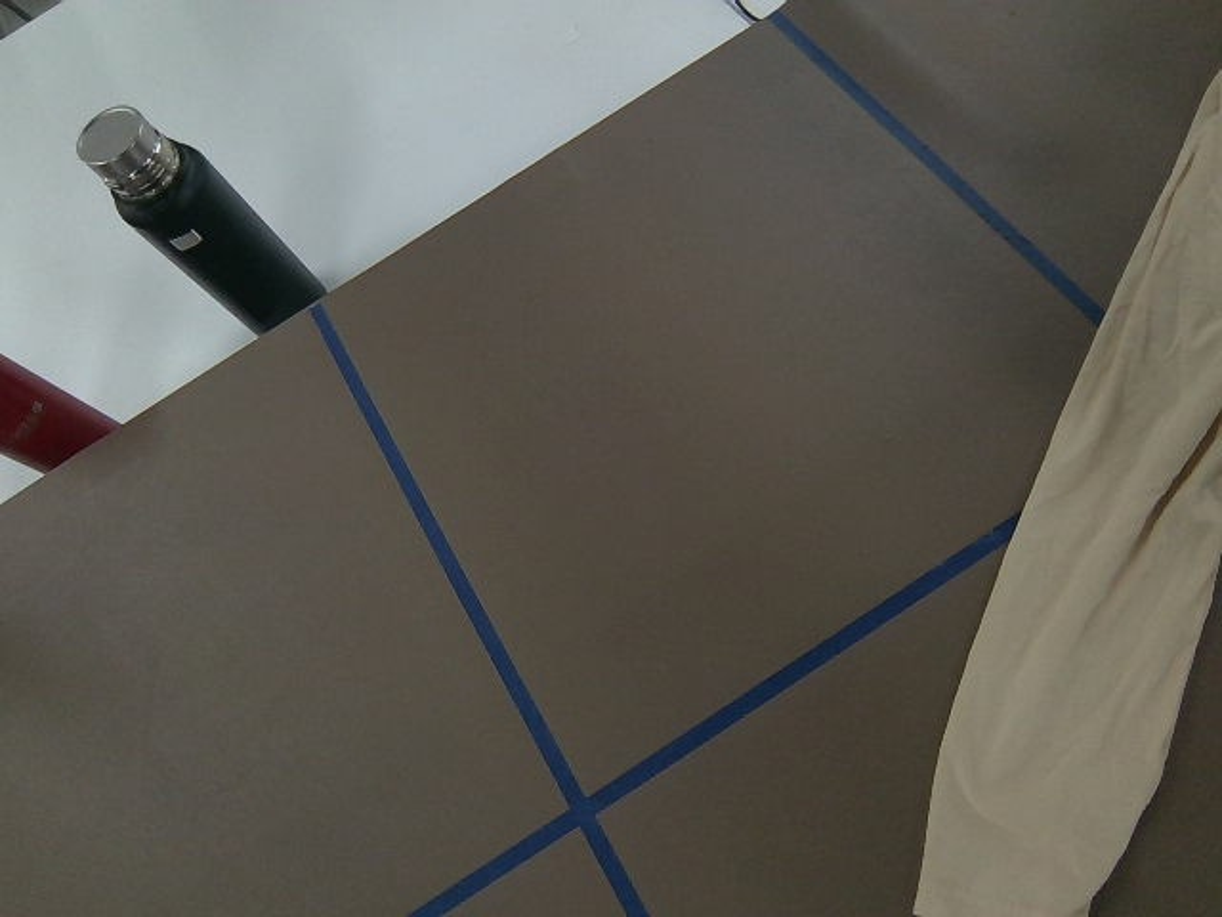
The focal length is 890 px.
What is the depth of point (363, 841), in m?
0.497
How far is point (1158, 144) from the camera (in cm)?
55.3
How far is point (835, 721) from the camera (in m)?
0.470
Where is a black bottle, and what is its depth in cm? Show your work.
Location: (167, 190)
Opposite edges: (162, 252), (228, 186)
Apparent span = sqrt((228 - 162)^2 + (252 - 186)^2) = 93 px
Physical span ≈ 6.6 cm
Distance from the camera = focal length * physical span / apparent span = 890 * 6.6 / 93 = 63.2 cm
